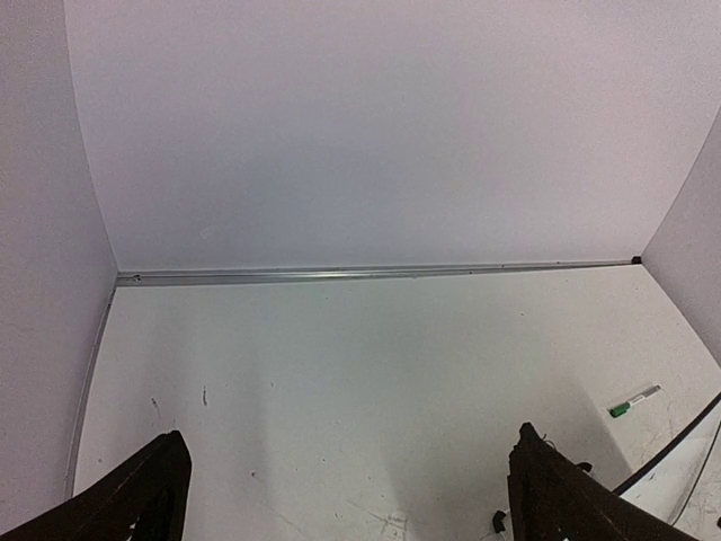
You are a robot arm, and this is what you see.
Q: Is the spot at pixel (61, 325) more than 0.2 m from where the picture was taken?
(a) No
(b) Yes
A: (b)
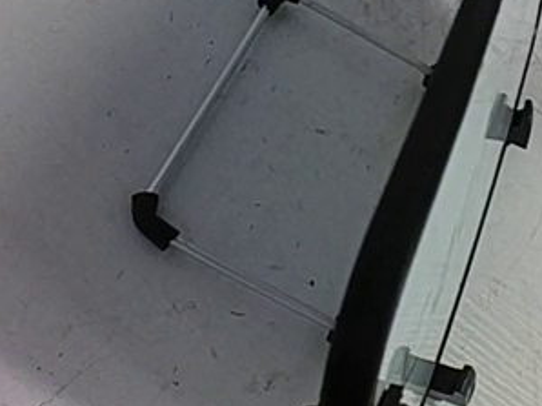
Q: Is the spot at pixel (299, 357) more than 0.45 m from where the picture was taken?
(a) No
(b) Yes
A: (a)
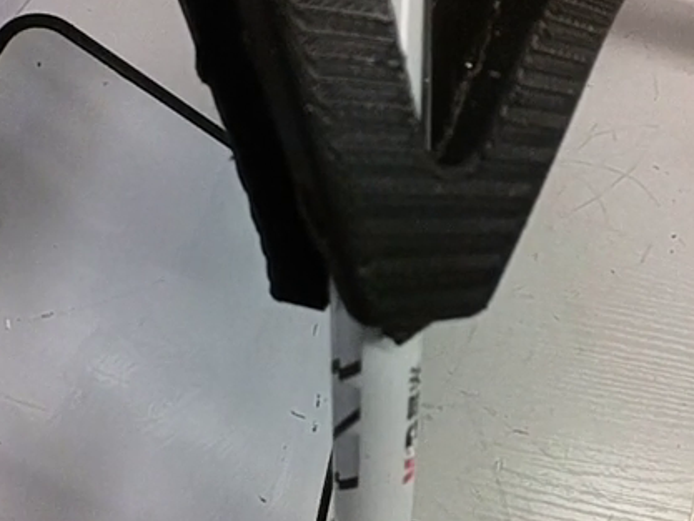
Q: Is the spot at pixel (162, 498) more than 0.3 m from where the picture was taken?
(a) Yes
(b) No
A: (b)
